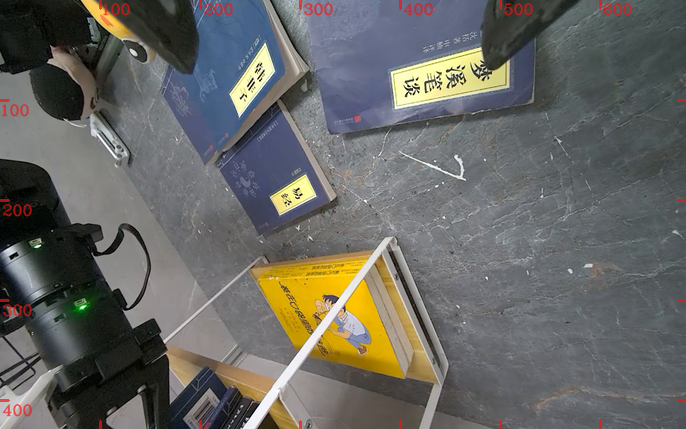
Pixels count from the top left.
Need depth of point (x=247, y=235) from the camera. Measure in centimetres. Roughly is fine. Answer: 53
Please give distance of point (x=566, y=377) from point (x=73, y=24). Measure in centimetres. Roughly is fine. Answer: 80
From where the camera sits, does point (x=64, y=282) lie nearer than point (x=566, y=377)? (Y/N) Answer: Y
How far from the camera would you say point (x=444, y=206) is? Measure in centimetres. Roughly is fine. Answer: 30
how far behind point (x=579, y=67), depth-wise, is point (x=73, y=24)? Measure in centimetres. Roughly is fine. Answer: 23
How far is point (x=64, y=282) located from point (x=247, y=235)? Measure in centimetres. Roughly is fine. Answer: 31
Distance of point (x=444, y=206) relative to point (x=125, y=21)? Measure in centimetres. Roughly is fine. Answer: 28
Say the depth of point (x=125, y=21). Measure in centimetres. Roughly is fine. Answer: 7
